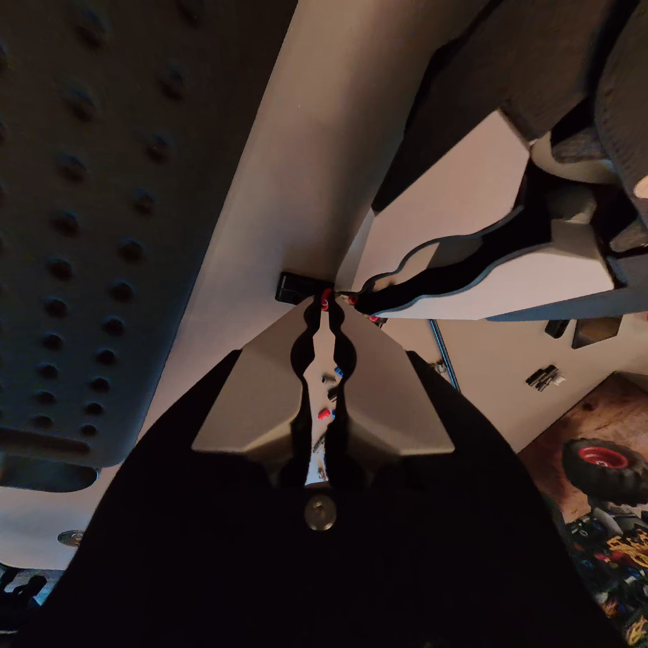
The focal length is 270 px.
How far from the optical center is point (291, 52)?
0.107m

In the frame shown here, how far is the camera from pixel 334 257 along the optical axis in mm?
153

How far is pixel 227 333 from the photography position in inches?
6.72

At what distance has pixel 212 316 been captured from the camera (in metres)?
0.163

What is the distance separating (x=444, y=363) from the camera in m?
0.203

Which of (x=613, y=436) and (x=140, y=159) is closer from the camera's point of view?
(x=140, y=159)

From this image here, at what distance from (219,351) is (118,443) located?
95mm

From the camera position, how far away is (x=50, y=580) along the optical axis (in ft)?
4.238

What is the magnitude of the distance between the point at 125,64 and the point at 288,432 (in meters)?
0.128

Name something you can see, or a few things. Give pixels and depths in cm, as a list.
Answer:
- black brick [294,289]: 15.4 cm

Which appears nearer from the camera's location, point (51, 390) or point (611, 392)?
point (51, 390)

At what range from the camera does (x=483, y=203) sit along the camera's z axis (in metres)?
0.075

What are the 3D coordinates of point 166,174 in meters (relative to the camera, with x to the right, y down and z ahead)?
(-0.062, -0.059, 0.108)

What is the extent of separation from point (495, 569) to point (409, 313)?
95 mm

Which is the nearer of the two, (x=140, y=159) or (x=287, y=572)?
(x=287, y=572)

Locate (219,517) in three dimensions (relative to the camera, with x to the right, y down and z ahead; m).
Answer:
(-0.019, 0.035, 0.048)

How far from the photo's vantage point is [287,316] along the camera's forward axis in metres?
0.112

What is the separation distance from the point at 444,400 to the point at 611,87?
7.1cm
